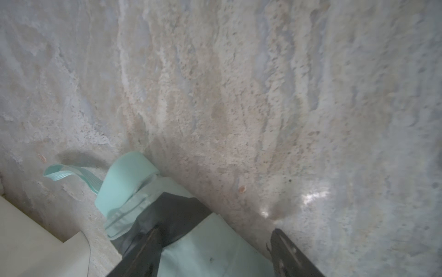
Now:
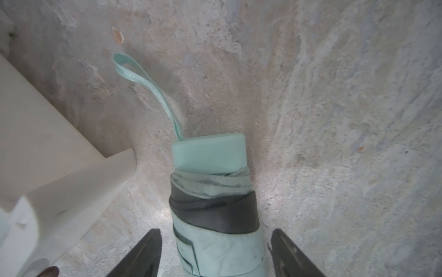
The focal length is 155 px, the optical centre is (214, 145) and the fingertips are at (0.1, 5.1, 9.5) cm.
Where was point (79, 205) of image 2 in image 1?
out of view
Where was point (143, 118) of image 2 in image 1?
[78, 208]
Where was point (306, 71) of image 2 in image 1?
[158, 137]
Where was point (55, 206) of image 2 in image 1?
out of view
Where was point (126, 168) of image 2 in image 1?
[82, 247]
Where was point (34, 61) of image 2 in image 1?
[14, 189]
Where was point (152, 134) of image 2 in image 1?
[87, 218]
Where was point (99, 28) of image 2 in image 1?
[32, 157]
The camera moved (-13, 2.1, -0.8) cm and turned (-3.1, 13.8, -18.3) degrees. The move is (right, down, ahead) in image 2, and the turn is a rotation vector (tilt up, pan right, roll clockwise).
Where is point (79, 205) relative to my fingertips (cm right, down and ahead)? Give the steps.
Match in image 1: out of view, so can't triangulate
Depth by eye ≈ 9.2 cm
Right of the camera ≈ -8.1 cm
Down from the camera ≈ 3.3 cm
From the fingertips = (right, down, depth) - fingertips = (-8.1, 3.3, 9.2) - (0.1, 5.1, 9.5) = (-8.2, -1.8, -0.3) cm
Would the fingertips close on that exact spot? no
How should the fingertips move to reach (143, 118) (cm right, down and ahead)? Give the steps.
Match in image 1: (78, 208)
Lens distortion: small
Without the rotation = (78, 208) rotated by (3.1, -13.8, 18.3) degrees = (-22, 151)
Disparity in x = -22 - 143 = -165 px
Pixels from centre = -22 - 214 = -236 px
Depth = (focal length * move right - pixels from centre * move ahead) / disparity = (155 * (-13) - (-236) * (-0.8)) / (-165) = (-2015 - 188.8) / (-165) = -2203.8 / (-165) = 13.4 cm
Right of the camera = (x - centre x) * depth / focal length = (143 - 214) * 13.4 / 155 = -6.1 cm
Down from the camera = (y - centre y) * depth / focal length = (118 - 145) * 13.4 / 155 = -2.3 cm
From the fingertips = (right, down, depth) - fingertips = (-6.1, -2.3, 13.4) - (0.1, 5.1, 9.5) = (-6.2, -7.4, 3.9) cm
Would the fingertips close on that exact spot? no
